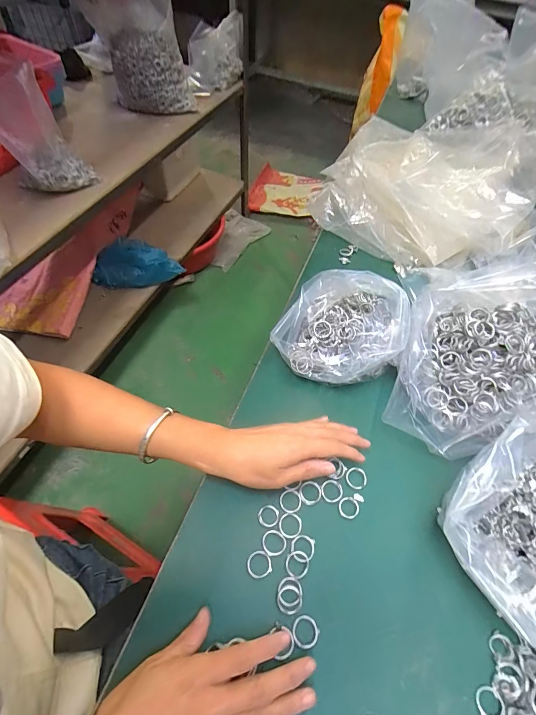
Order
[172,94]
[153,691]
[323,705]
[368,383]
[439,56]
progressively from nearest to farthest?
[153,691]
[323,705]
[368,383]
[439,56]
[172,94]

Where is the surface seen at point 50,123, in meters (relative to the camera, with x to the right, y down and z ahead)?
(-0.522, -0.561, 0.844)

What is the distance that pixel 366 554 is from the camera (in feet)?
1.112

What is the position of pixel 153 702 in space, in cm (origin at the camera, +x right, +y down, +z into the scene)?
(-7.8, 23.6, 24.1)

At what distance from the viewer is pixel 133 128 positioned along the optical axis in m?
1.020

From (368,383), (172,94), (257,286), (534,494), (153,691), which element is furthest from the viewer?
(257,286)

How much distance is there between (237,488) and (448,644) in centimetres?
22.6

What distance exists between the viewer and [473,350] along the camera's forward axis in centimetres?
39.3

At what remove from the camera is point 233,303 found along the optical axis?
1.499m

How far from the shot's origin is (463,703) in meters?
0.283

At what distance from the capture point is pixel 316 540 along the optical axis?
1.111 ft

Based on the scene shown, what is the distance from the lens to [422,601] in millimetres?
323

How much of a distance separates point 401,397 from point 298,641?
255 millimetres

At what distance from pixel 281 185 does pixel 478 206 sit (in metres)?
1.305

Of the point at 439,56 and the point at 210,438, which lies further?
the point at 439,56

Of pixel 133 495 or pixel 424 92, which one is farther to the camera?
pixel 133 495

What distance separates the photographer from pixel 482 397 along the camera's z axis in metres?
0.382

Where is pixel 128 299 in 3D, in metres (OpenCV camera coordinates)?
(-0.453, -0.188, 1.138)

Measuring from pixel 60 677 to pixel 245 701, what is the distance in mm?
190

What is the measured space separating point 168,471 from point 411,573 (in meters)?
0.863

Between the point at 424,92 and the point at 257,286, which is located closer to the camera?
the point at 424,92

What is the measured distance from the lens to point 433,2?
2.544ft

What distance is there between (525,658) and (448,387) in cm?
24.2
